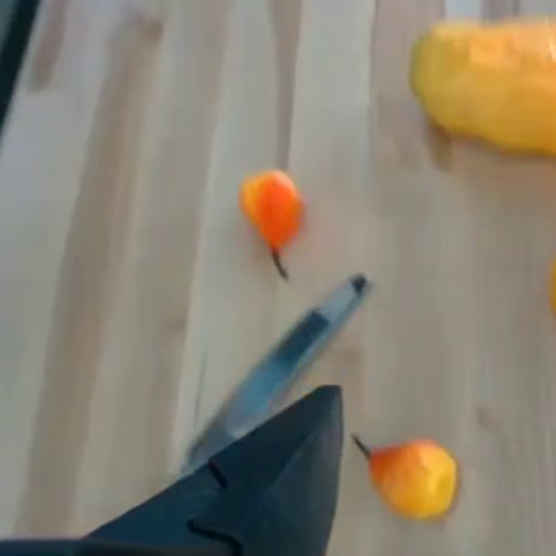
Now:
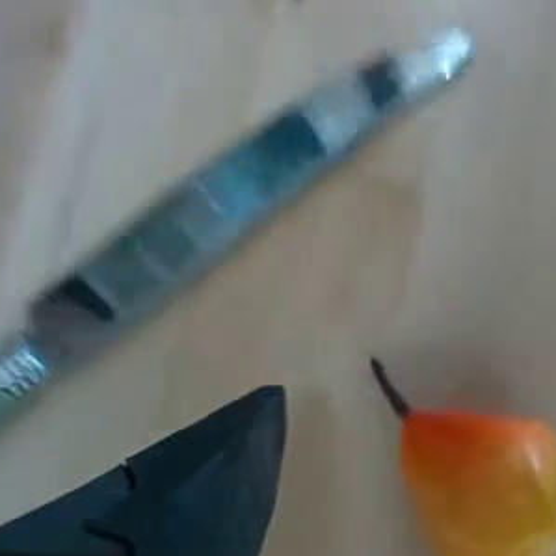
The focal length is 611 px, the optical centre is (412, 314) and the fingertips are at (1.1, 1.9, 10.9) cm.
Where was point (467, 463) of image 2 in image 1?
[397, 467]
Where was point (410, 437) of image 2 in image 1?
[371, 463]
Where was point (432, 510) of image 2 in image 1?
[385, 491]
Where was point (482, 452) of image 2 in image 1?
[403, 461]
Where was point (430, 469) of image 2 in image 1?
[381, 474]
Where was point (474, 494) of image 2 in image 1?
[401, 478]
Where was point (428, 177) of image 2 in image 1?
[364, 341]
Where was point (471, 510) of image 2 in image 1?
[400, 487]
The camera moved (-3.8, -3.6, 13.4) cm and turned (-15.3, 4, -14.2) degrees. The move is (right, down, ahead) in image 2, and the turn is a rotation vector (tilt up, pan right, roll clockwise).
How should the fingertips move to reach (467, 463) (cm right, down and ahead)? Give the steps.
In image 1: (397, 467)
Lens distortion: small
Without the rotation = (397, 467) rotated by (15.3, -4, 14.2) degrees = (339, 289)
Parallax in y = 289 − 463 = -174 px
Pixels from centre = 289 − 314 = -25 px
Depth = (focal length × move down − pixels from centre × move ahead) / parallax = (611 × (-3.6) − (-25) × 13.4) / (-174) = (-2199.6 − (-335)) / (-174) = -1864.6 / (-174) = 10.7 cm
Right of the camera = (x − centre x) × depth / focal length = (467 − 412) × 10.7 / 611 = 1.0 cm
Down from the camera = (y − centre y) × depth / focal length = (463 − 314) × 10.7 / 611 = 2.6 cm
Offset = (right, down, depth) − fingertips = (1.0, 2.6, 10.7) − (1.1, 1.9, 10.9) = (-0.1, 0.7, -0.2) cm
Between the fingers? yes
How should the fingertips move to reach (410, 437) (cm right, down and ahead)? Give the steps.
In image 1: (371, 463)
Lens distortion: small
Without the rotation = (371, 463) rotated by (15.3, -4, 14.2) degrees = (315, 280)
Parallax in y = 280 − 437 = -157 px
Pixels from centre = 280 − 314 = -34 px
Depth = (focal length × move down − pixels from centre × move ahead) / parallax = (611 × (-3.6) − (-34) × 13.4) / (-157) = (-2199.6 − (-455.6)) / (-157) = -1744 / (-157) = 11.1 cm
Right of the camera = (x − centre x) × depth / focal length = (410 − 412) × 11.1 / 611 = 0.0 cm
Down from the camera = (y − centre y) × depth / focal length = (437 − 314) × 11.1 / 611 = 2.2 cm
Offset = (right, down, depth) − fingertips = (0.0, 2.2, 11.1) − (1.1, 1.9, 10.9) = (-1.1, 0.3, 0.2) cm
Between the fingers? yes
